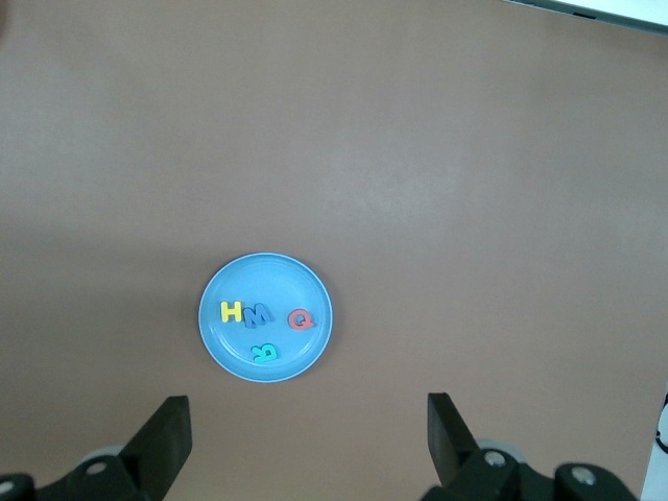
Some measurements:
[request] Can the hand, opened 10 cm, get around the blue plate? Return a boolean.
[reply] false
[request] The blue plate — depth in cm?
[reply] 61.6
